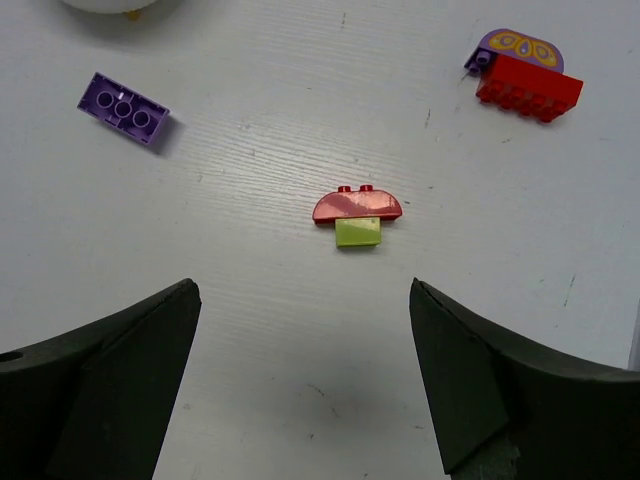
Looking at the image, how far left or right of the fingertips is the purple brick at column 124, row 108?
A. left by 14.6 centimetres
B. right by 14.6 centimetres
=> A.
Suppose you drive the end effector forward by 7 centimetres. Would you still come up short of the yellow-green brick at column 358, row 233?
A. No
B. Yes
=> B.
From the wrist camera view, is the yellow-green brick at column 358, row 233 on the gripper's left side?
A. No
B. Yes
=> A.
